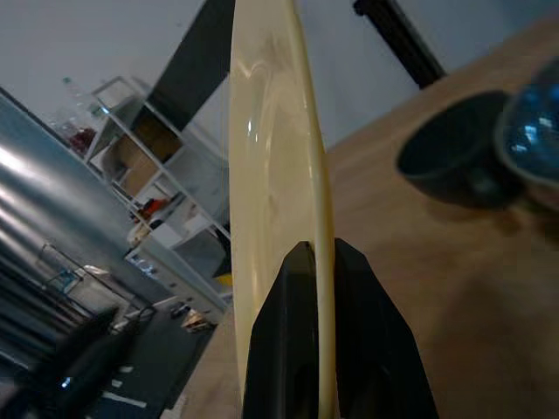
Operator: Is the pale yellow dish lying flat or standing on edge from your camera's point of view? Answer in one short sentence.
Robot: It appears on edge in your view.
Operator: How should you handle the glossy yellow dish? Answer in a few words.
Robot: Grip the rim firmly but gently.
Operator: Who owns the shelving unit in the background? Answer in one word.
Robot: Unknown
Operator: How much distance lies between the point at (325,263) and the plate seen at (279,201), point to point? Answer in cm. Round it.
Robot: 9 centimetres
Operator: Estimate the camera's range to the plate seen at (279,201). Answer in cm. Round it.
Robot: 16 centimetres
